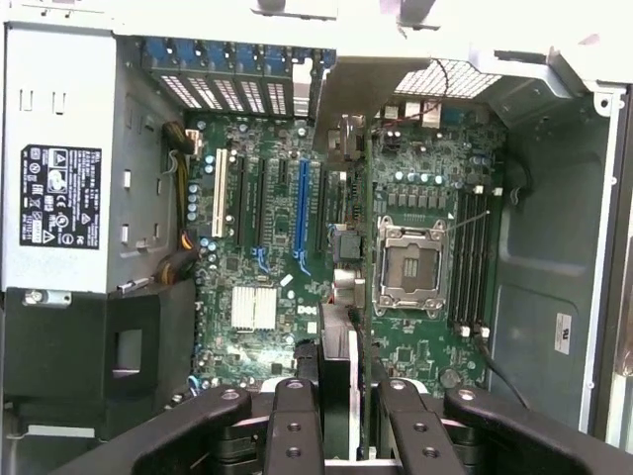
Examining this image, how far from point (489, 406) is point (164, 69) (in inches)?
11.59

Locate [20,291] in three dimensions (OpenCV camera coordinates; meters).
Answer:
(-0.189, 0.031, 0.247)

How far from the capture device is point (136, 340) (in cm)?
27.1

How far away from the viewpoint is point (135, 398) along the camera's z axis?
10.77 inches

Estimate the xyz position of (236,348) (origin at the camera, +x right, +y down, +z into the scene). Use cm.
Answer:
(-8.1, 10.9, 39.9)

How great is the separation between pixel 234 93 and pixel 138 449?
0.988 feet

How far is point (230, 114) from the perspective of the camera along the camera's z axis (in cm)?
39.0

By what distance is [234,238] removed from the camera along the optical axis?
38.8cm

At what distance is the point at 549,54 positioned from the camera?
26.3 cm

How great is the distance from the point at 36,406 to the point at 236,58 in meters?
0.275

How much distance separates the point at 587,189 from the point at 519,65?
0.100 metres

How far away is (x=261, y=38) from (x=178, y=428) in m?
0.230

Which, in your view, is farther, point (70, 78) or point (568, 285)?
point (568, 285)

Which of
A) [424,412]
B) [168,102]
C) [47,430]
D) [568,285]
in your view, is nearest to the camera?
[424,412]

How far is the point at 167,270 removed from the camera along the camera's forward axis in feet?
1.066

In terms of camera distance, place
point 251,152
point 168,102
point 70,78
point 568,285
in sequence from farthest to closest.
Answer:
1. point 251,152
2. point 168,102
3. point 568,285
4. point 70,78

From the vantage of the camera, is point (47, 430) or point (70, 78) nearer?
point (70, 78)

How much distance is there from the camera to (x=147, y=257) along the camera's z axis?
320mm

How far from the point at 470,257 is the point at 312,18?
0.301 metres

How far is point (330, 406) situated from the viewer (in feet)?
0.395

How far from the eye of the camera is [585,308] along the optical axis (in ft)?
0.887

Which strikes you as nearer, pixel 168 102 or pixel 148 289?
pixel 148 289

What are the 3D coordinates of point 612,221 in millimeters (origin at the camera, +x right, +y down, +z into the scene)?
(199, -14, 257)
